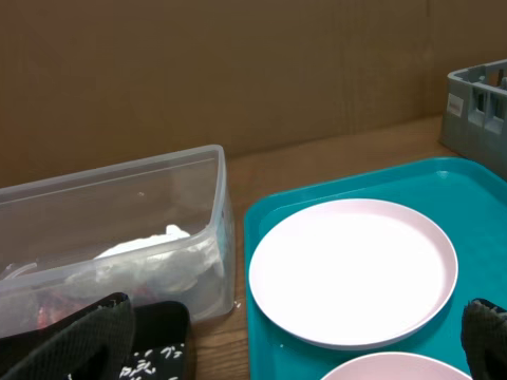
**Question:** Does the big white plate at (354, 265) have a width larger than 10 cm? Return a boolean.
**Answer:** True

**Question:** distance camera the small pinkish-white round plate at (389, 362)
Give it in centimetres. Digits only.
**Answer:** 20.0

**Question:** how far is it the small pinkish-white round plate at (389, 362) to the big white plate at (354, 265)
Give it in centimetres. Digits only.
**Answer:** 13.4

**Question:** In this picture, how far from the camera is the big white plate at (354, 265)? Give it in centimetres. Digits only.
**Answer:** 33.1

